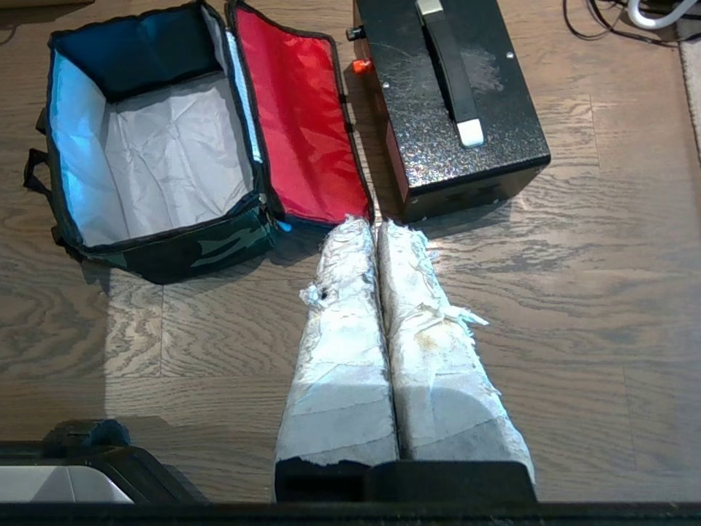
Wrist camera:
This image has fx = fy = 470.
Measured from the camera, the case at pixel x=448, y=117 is 513 millimetres away.
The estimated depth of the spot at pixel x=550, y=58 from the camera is 671 millimetres.
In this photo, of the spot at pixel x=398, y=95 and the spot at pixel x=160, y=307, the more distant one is the spot at pixel x=160, y=307.
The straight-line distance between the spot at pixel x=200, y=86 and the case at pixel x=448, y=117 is 370 millimetres.
